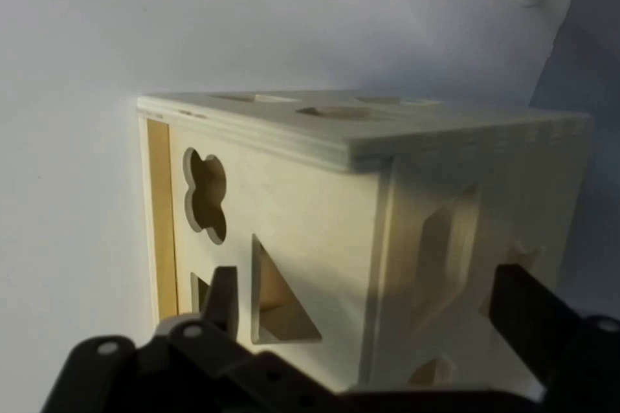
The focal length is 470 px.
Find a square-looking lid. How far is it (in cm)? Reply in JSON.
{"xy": [338, 130], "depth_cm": 13.5}
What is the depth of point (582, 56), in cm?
40.6
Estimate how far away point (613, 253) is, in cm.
38.2
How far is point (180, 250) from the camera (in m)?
0.234
